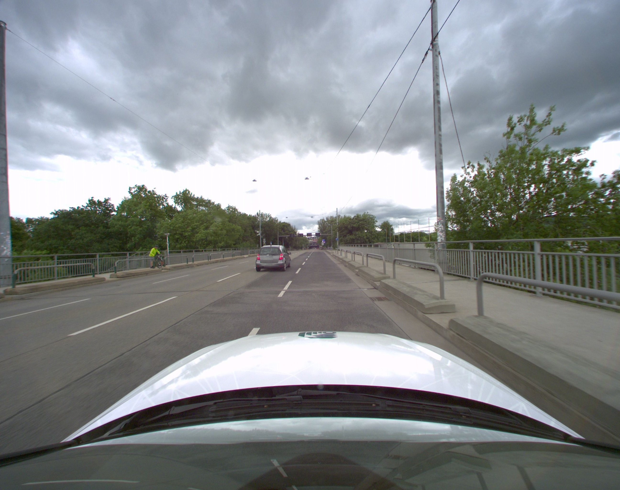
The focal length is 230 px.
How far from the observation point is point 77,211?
1429 inches

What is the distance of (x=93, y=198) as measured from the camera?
39888mm

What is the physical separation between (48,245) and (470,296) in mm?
50388

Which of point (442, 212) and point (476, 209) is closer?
point (476, 209)

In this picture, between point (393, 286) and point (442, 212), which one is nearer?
point (393, 286)

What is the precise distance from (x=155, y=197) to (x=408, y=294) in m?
50.9

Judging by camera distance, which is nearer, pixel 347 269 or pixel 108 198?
pixel 347 269

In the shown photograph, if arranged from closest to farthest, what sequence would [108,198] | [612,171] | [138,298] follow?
1. [138,298]
2. [612,171]
3. [108,198]

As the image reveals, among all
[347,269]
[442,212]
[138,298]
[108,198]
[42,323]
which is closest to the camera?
[42,323]

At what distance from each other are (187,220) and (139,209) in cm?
1088

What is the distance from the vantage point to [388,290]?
22.4ft

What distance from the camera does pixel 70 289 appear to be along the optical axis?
967cm

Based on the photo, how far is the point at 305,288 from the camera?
27.3ft

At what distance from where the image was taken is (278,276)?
37.4 ft

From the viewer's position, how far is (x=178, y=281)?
10782 millimetres

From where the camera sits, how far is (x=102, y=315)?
17.8ft

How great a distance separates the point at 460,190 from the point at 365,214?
2565 inches

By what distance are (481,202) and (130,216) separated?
4721cm

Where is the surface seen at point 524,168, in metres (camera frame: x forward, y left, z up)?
(7.99, -7.25, 2.56)

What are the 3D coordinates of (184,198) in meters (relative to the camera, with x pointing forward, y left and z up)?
(48.64, 27.34, 9.23)

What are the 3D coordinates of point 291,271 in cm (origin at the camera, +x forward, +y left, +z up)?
(1384, 135, -162)

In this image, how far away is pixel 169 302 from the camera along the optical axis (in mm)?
6396

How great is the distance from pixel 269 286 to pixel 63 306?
5813mm
